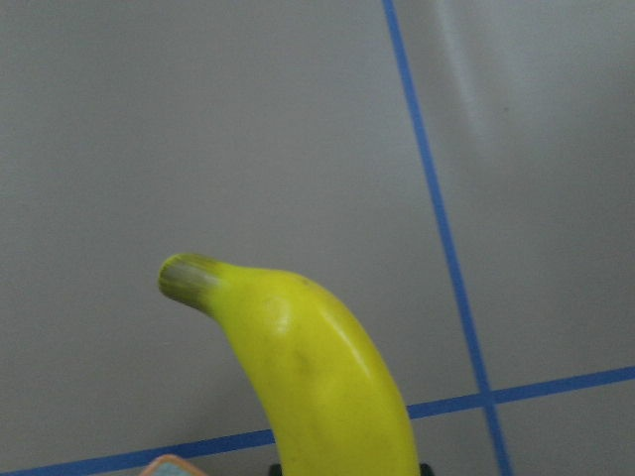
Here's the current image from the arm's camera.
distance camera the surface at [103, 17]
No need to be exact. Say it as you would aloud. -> Forty centimetres.
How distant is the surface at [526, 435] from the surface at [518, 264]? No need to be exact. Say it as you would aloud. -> Fourteen centimetres.
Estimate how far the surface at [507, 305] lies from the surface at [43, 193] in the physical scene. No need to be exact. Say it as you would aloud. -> Thirty-eight centimetres.
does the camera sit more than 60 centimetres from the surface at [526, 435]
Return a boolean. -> False
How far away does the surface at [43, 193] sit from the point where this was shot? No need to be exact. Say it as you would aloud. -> Thirty-six centimetres.
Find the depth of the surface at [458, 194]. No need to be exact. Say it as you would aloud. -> Forty centimetres.
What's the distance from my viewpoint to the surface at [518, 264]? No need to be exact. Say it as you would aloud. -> Thirty-nine centimetres.
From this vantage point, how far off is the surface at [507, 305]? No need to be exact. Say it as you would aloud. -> Thirty-eight centimetres.
